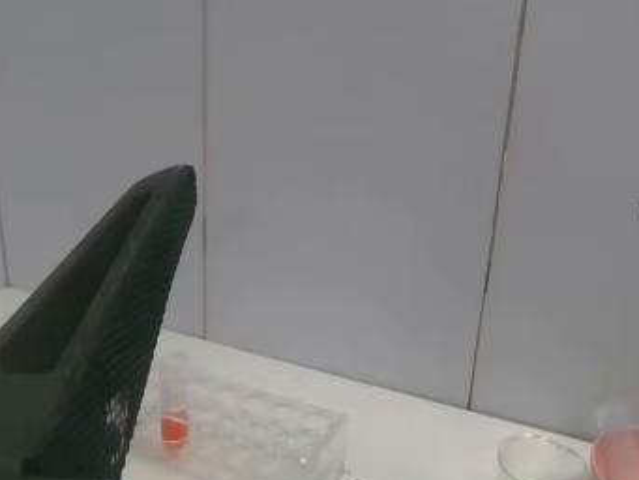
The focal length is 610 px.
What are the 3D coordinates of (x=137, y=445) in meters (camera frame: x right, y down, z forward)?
(-0.199, 0.226, 0.697)

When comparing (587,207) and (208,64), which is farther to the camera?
(208,64)

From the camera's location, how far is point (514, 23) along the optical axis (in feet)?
2.051

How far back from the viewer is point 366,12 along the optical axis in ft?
2.262

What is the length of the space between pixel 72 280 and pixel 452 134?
637 mm

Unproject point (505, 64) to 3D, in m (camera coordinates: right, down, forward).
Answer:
(0.203, -0.191, 0.641)

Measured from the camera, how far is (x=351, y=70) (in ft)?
2.350

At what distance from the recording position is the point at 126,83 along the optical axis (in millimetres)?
859

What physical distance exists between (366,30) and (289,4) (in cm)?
10.3

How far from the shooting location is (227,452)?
2.171ft

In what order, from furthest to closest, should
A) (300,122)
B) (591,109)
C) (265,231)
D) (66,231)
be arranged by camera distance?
(66,231) → (265,231) → (300,122) → (591,109)

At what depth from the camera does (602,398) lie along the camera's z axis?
2.297 ft

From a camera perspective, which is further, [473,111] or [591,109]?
[473,111]

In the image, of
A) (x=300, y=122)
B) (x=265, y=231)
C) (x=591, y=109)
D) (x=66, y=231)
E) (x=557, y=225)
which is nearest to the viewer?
(x=591, y=109)

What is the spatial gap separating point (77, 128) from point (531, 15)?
0.656m

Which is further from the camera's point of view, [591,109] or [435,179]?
[435,179]

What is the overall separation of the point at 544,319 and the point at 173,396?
0.424m

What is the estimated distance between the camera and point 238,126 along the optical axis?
803 millimetres

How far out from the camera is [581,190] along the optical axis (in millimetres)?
644

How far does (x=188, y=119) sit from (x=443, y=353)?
1.504 feet

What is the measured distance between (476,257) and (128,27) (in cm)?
55.3

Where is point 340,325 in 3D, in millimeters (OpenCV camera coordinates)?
(30, 114, 827)

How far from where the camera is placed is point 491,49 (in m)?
0.643
